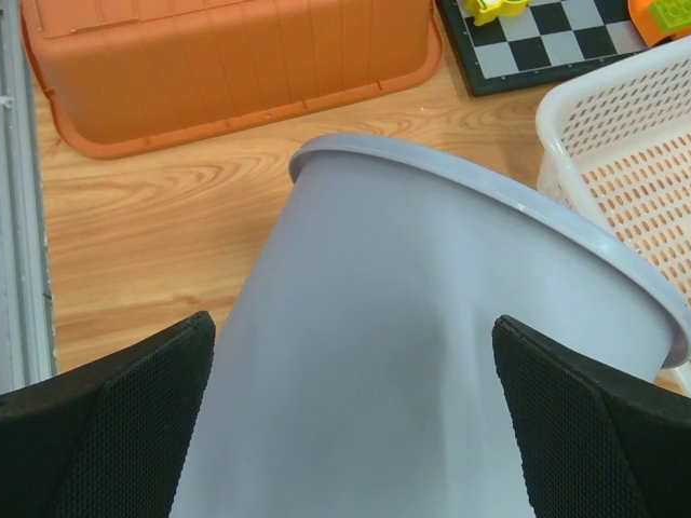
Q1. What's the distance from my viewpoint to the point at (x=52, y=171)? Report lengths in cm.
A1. Maybe 42.5 centimeters.

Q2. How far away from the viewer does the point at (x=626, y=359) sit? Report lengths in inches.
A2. Approximately 7.0 inches.

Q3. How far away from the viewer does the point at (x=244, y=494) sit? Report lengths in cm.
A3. Roughly 17.8 centimeters from the viewpoint.

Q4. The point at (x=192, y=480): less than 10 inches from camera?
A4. Yes.

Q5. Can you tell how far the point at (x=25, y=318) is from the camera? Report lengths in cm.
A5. It's about 42.5 centimeters away.

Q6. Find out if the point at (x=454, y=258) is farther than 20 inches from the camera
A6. No.

